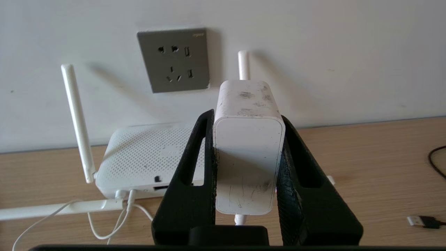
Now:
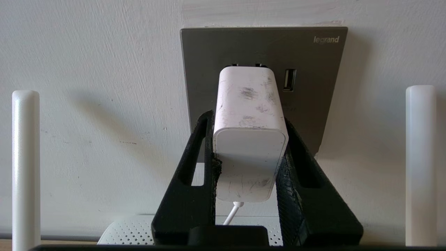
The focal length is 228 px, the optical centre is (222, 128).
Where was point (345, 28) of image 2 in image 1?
[205, 29]
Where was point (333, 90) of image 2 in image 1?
[208, 55]
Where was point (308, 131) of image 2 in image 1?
[202, 74]
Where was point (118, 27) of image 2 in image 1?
[108, 32]
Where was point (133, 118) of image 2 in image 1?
[120, 74]
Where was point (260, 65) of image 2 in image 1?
[174, 46]
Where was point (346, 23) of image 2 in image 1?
[207, 26]
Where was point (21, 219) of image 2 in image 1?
[78, 123]
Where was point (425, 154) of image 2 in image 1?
[244, 79]
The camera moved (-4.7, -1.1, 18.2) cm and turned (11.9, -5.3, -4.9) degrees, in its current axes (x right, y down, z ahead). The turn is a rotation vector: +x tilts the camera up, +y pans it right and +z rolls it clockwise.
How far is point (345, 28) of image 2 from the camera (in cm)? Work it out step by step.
In image 1: (205, 29)
Lens distortion: small
With the camera's turn undone = (205, 29) rotated by (-11.9, 5.3, 4.9) degrees = (233, 81)
Parallax in x = 233 − 345 = -112 px
Pixels from centre = 233 − 222 = 11 px
Depth = (focal length × move right − pixels from centre × move ahead) / parallax = (228 × (-4.7) − 11 × 18.2) / (-112) = (-1071.6 − 200.2) / (-112) = -1271.8 / (-112) = 11.4 cm
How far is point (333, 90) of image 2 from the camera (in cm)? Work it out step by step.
In image 1: (208, 55)
Lens distortion: small
With the camera's turn undone = (208, 55) rotated by (-11.9, 5.3, 4.9) degrees = (233, 105)
Parallax in x = 233 − 333 = -100 px
Pixels from centre = 233 − 222 = 11 px
Depth = (focal length × move right − pixels from centre × move ahead) / parallax = (228 × (-4.7) − 11 × 18.2) / (-100) = (-1071.6 − 200.2) / (-100) = -1271.8 / (-100) = 12.7 cm
